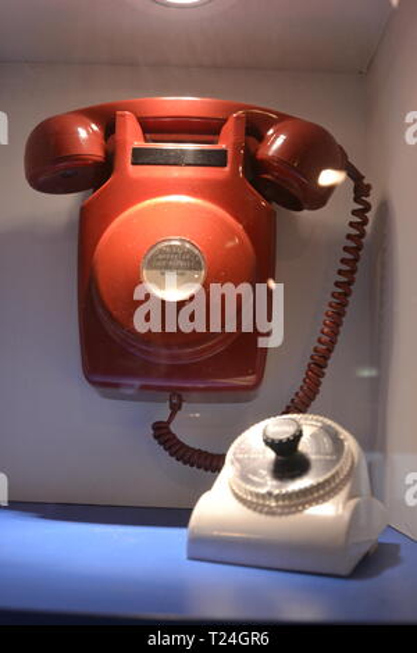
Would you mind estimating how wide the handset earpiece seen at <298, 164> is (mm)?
64 mm
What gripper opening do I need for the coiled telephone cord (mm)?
13 mm
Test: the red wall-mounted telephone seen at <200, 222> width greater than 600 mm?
no
